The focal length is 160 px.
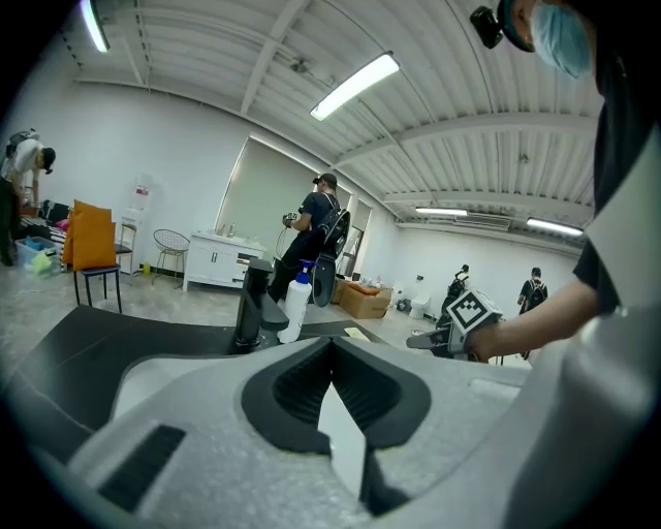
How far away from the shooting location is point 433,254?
4.079 metres

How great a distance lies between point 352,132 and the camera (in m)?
2.127

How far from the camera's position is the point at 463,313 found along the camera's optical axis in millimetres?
222

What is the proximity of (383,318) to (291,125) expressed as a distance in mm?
4085

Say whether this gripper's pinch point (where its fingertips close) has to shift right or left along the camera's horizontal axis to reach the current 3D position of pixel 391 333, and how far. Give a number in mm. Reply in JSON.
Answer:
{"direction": "right", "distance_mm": 1021}

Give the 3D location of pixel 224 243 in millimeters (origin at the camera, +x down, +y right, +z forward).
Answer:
(-239, -1443, 1888)

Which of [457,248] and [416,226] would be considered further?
[416,226]

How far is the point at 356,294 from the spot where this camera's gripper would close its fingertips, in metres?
2.795

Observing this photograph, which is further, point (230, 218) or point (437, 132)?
point (230, 218)

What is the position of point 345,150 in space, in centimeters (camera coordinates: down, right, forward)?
(-215.1, 28.9, 266.3)

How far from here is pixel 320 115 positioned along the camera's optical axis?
1515mm

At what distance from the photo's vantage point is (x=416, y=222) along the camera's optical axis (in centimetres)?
456.5

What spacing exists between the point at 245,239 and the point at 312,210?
6.231 ft

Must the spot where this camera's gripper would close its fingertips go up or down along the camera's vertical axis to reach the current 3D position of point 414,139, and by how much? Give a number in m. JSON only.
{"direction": "up", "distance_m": 1.666}

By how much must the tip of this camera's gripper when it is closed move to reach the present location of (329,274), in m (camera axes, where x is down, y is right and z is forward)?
(0.057, -0.013, 1.163)

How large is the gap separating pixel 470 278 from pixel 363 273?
9.432ft

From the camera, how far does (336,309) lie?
9.388 feet

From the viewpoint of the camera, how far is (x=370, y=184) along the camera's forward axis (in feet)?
11.892

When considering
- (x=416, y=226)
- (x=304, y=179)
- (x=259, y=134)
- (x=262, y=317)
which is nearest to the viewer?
(x=262, y=317)

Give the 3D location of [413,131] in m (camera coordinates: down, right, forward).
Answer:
(-1.750, 1.123, 1.607)

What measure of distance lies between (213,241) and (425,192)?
4169 mm

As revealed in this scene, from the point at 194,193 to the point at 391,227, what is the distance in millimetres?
4993

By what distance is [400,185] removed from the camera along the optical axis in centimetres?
331.3

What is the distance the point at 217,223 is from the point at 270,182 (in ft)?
3.881

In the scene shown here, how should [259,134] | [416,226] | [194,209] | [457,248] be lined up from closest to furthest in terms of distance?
[194,209] < [259,134] < [457,248] < [416,226]

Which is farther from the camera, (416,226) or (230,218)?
(416,226)

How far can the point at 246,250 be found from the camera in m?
2.091
